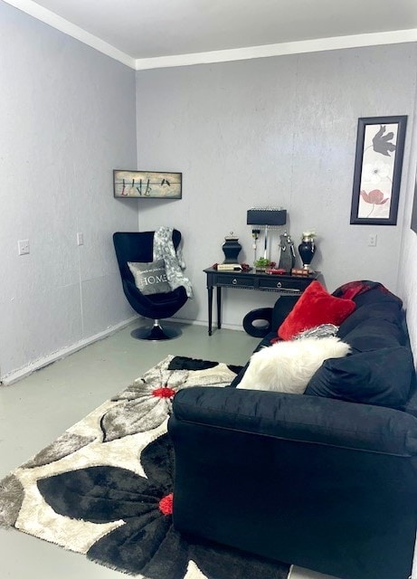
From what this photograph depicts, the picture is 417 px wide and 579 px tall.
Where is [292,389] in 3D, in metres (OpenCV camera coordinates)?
(0.34, 0.41, 1.72)

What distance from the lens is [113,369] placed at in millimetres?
3568

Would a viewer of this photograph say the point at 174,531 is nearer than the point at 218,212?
Yes

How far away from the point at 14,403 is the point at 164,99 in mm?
3392

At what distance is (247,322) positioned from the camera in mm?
3740

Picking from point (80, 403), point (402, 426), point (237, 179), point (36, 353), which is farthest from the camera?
point (237, 179)

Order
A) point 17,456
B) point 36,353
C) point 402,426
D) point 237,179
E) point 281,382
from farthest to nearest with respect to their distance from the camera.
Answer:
point 237,179, point 36,353, point 17,456, point 281,382, point 402,426

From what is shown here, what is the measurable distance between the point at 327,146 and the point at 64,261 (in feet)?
8.90

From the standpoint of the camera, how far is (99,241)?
14.0 ft

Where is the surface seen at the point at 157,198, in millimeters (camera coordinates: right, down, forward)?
(-567, -1017, 4719)

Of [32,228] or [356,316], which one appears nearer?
[356,316]

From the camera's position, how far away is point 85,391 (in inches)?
124

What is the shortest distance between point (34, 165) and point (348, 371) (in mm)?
2975

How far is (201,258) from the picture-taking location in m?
4.74

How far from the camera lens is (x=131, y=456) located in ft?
7.74

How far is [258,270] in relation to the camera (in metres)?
4.22

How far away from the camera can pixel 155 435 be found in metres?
2.55

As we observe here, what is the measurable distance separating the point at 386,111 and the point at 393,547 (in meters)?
3.60

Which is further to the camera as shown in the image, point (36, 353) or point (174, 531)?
point (36, 353)

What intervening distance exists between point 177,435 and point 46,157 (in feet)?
9.13

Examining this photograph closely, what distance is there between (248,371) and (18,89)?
2794 mm

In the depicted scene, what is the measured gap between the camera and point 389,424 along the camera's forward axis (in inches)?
54.3

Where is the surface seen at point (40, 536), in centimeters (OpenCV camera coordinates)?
(-73, 106, 182)
